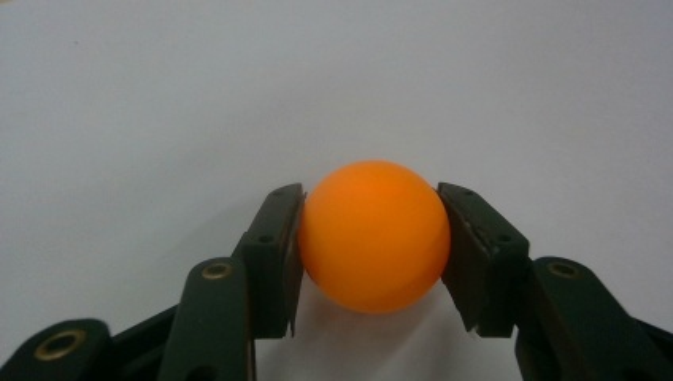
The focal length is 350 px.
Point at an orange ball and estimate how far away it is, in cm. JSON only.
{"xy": [375, 234], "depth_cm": 6.7}
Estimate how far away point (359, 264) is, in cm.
6.8
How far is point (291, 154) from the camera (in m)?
0.139
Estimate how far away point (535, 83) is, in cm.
17.6
